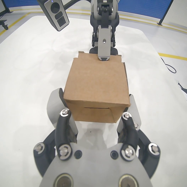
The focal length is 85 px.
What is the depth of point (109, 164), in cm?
5.3
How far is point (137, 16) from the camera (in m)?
2.34
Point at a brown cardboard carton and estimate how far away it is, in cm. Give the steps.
Pixel: (97, 83)
Edge pixels: (65, 85), (128, 89)
Size in pixels = √((128 − 65)² + (89 − 85)²) = 63 px
Physical size ≈ 7.8 cm
Distance = focal length × physical size ÷ size in pixels = 85 × 7.8 ÷ 63 = 10.5 cm
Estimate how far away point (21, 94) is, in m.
0.17
